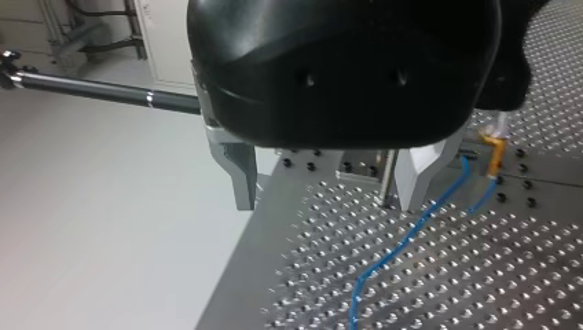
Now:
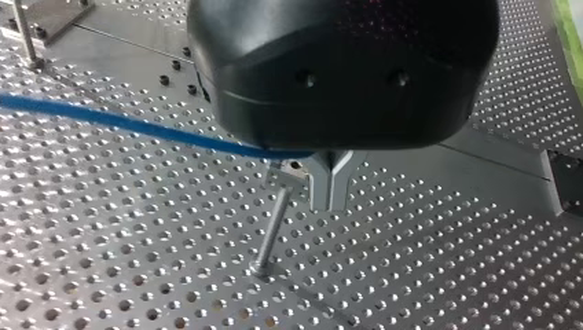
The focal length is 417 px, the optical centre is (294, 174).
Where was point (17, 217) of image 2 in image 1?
out of view
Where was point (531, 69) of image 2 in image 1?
out of view
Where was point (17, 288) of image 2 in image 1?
out of view
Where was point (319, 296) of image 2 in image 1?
out of view
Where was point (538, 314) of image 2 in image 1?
out of view
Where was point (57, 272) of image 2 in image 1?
out of view
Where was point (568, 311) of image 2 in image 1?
out of view
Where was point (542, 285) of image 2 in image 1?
out of view
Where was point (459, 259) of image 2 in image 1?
out of view
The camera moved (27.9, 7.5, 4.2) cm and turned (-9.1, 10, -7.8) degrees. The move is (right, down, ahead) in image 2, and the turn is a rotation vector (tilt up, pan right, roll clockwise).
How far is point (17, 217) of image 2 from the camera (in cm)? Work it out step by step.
Same point in image 1: out of view, so can't triangulate
Depth by eye: about 31.4 cm
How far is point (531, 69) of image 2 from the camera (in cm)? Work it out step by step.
Same point in image 1: out of view, so can't triangulate
Depth by eye: about 65.1 cm
